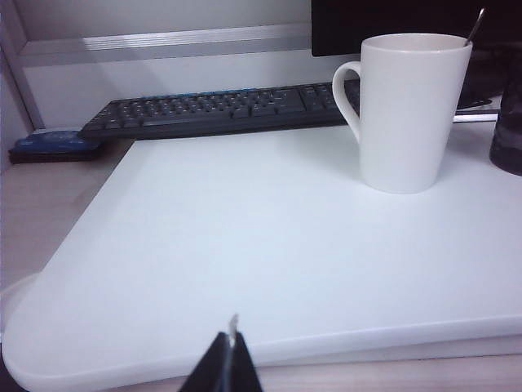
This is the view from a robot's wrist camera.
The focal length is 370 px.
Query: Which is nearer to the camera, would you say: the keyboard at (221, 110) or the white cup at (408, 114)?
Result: the white cup
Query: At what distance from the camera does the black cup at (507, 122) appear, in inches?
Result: about 14 inches
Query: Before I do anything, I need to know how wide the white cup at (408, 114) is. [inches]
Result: about 5 inches
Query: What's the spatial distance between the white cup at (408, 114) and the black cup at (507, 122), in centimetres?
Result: about 12 centimetres
